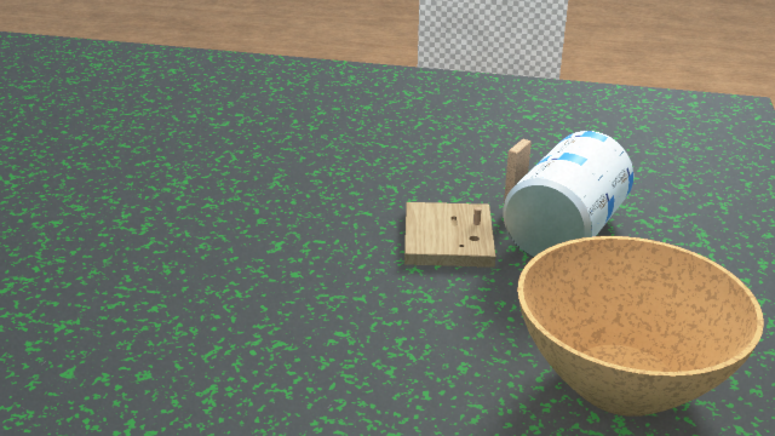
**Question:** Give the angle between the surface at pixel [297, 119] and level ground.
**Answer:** Approx. 0 degrees

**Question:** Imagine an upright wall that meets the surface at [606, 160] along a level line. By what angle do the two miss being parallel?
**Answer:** Approx. 56 degrees

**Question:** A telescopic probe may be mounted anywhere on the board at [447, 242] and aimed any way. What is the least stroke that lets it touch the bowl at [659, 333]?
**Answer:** Approx. 0.096 m

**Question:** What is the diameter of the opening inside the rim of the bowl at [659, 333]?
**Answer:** Approx. 0.143 m

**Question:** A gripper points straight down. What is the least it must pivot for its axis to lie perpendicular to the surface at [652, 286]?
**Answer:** Approx. 60 degrees

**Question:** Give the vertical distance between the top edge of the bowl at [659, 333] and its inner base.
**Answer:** Approx. 0.063 m

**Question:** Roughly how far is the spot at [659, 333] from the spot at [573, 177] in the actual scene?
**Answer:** Approx. 0.143 m

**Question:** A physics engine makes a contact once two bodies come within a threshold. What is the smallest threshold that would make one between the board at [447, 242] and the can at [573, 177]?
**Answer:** Approx. 0.013 m

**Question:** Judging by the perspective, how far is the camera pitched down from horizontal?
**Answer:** Approx. 30 degrees

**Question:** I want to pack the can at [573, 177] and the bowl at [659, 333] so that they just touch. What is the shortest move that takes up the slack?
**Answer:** Approx. 0.058 m

